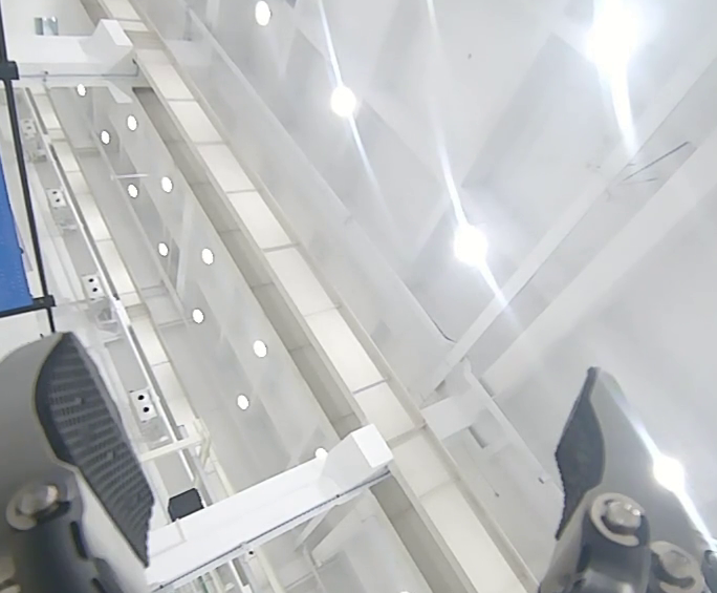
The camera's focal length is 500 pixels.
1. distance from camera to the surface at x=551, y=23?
Around 281.6 cm.
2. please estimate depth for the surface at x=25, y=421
7.7 cm from the camera.
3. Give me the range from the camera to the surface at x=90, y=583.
Roughly 6.6 cm from the viewpoint.
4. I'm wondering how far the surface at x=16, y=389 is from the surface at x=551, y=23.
Somewhere around 329.0 cm.
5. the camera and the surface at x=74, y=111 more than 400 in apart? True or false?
false
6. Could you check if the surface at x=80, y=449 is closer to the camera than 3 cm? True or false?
false
